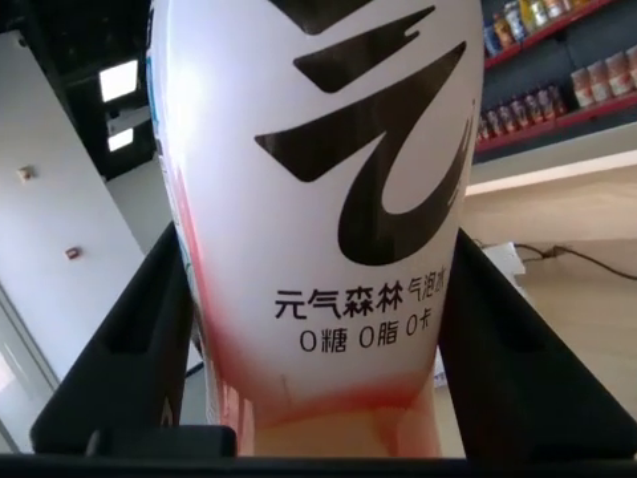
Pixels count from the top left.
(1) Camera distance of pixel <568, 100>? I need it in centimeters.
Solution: around 219.0 centimeters
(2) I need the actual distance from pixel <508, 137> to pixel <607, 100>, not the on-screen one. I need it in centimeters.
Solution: around 42.9 centimeters
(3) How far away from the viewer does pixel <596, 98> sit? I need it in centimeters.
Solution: around 201.8 centimeters
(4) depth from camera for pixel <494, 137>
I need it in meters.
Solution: around 2.354 meters
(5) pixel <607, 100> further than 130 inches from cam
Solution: no
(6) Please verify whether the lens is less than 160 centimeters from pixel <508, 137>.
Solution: no
